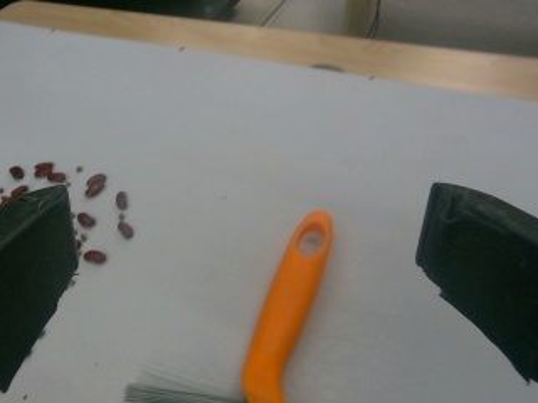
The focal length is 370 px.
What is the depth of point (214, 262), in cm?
23.1
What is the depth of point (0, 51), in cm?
45.7
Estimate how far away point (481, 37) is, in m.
1.31
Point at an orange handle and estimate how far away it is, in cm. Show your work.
Position in the image: (298, 276)
Opposite edges: (266, 300), (308, 313)
Span in the image = sqrt((308 - 266)**2 + (313 - 300)**2) = 44 px
Actual span ~ 2.3 cm
Distance = focal length * actual span / span in the image = 370 * 2.3 / 44 = 19.3 cm
